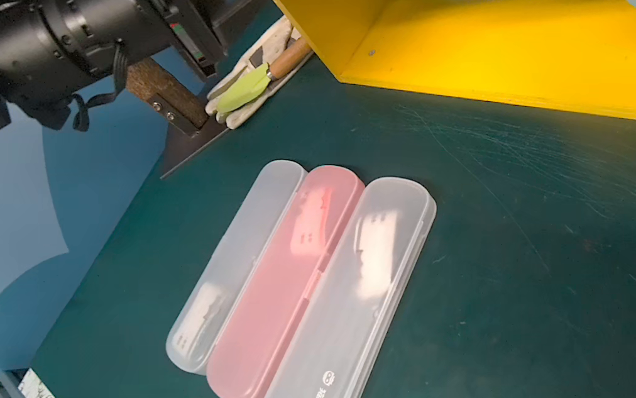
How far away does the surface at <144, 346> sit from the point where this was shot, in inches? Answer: about 20.6in
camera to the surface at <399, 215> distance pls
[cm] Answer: about 36.0cm
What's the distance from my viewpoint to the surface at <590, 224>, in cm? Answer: about 26.7cm
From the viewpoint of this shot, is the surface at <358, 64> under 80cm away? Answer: yes
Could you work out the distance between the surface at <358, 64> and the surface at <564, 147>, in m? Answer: about 0.283m
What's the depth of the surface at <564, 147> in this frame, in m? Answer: about 0.308m
